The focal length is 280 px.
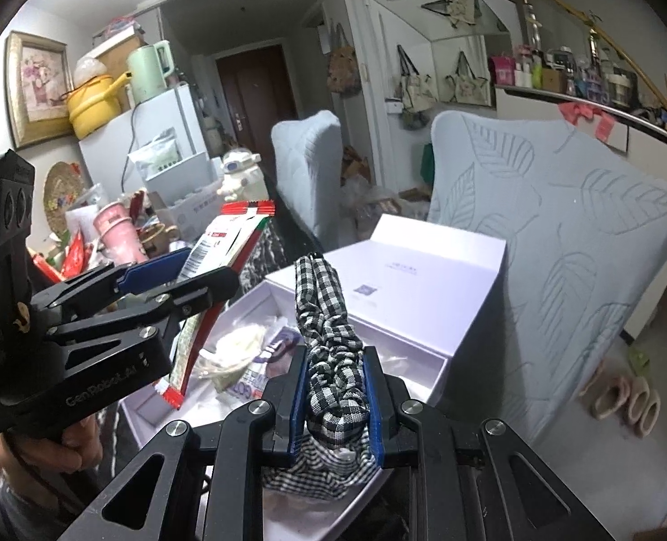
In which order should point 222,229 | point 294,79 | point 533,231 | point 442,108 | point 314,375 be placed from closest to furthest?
point 314,375
point 222,229
point 533,231
point 442,108
point 294,79

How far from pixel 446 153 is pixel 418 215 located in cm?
134.2

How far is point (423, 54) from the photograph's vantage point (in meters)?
1.51

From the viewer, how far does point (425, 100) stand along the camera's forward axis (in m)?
1.66

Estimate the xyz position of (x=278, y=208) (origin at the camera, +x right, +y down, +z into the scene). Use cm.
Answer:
(-13.5, -15.3, 65.8)

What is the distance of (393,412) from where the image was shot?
0.240ft

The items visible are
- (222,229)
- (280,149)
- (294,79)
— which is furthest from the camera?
(294,79)

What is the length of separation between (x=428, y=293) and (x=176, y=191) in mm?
638

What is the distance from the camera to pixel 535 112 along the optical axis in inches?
35.34

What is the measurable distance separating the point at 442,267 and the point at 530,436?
309 mm

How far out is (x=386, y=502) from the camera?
0.15 metres

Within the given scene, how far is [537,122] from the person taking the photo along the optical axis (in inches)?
12.03

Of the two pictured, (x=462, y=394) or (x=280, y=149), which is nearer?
(x=462, y=394)

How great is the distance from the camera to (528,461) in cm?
4.5

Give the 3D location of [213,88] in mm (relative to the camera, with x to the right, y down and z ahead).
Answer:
(-1536, -2362, 2756)

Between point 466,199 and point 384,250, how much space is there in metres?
0.17

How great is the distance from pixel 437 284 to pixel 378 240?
7.09 inches

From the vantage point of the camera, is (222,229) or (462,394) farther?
(462,394)

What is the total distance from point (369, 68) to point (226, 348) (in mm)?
1897

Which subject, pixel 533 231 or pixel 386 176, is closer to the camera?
pixel 533 231

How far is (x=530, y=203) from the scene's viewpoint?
31.6cm

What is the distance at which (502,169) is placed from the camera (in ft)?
1.15

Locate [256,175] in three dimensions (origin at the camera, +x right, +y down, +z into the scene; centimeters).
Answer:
(-18.2, -22.9, 61.6)
